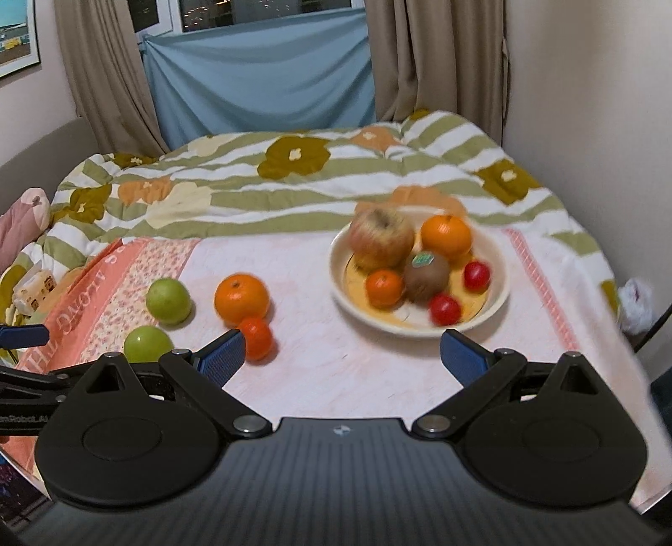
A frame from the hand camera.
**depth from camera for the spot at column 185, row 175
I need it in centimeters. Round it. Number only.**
100

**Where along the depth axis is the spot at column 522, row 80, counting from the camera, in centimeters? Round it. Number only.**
101

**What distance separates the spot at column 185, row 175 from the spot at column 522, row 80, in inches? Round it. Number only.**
56

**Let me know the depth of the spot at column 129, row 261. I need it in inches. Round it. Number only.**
16

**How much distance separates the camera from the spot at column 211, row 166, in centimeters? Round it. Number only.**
107

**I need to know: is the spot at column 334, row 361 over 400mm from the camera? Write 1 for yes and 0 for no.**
0

